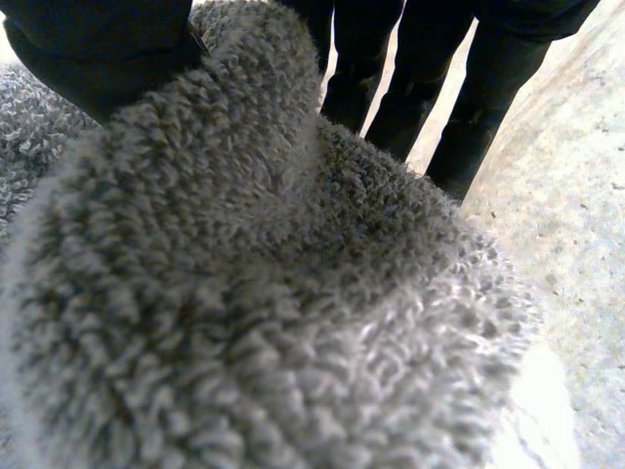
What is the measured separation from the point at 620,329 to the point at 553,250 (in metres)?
0.133

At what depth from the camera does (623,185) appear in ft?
1.825

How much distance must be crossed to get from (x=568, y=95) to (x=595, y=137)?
0.268ft

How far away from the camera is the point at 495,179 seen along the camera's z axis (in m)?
0.634

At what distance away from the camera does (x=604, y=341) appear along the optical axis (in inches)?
20.90

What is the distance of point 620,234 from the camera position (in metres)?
0.547

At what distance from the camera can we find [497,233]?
0.617 m

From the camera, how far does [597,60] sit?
603 mm

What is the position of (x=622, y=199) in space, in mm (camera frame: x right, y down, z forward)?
(455, -46, 553)

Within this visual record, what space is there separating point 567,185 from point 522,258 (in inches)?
5.17

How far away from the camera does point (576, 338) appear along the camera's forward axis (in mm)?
545

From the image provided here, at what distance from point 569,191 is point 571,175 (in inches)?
1.06

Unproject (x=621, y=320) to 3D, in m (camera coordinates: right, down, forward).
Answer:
(0.432, 0.124, 0.527)

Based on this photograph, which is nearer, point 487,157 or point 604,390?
point 604,390

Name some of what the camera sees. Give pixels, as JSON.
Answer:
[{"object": "towel", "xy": [244, 293]}]

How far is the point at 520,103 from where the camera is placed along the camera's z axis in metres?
0.641

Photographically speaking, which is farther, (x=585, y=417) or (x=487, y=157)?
(x=487, y=157)
